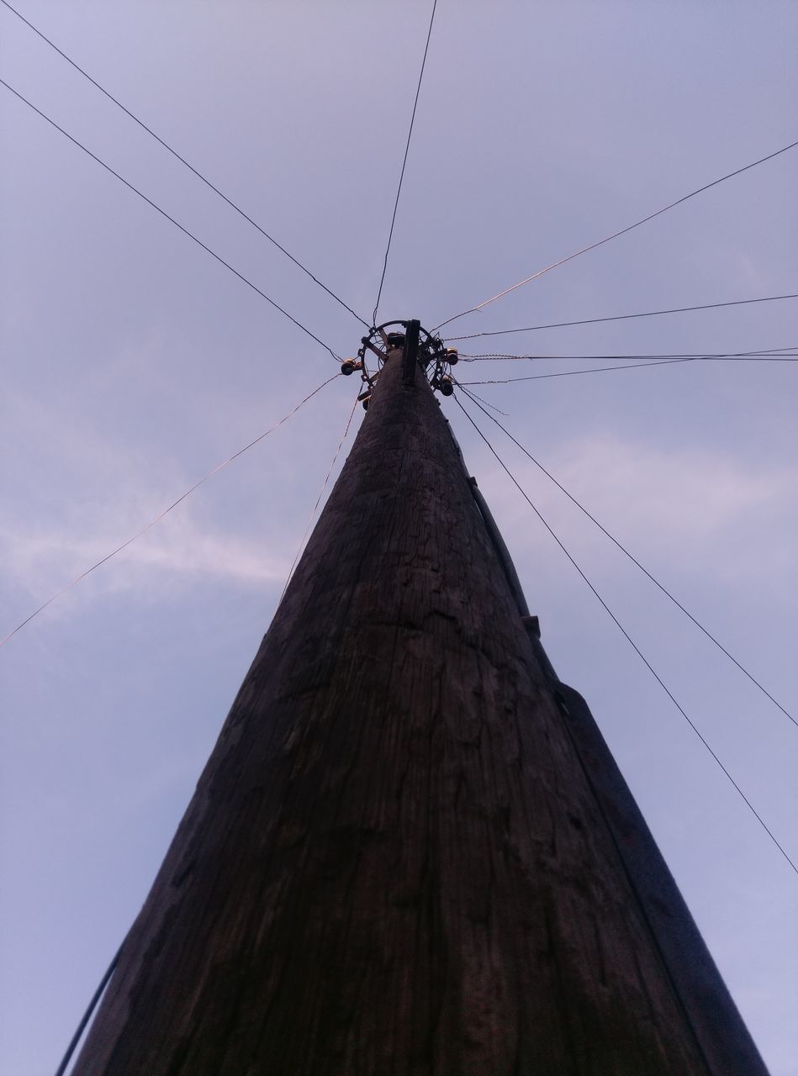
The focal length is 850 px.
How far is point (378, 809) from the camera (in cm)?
137.8
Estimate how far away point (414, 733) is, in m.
1.47
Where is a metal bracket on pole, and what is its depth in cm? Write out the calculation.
Location: (410, 353)
Edges: (407, 384), (414, 321)
Apparent size = √((414 − 407)² + (384 − 321)²) = 63 px
Actual size ≈ 28.0 cm
Depth = focal length × actual size ÷ apparent size = 850 × 28.0 ÷ 63 = 377.8 cm
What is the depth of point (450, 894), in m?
1.30
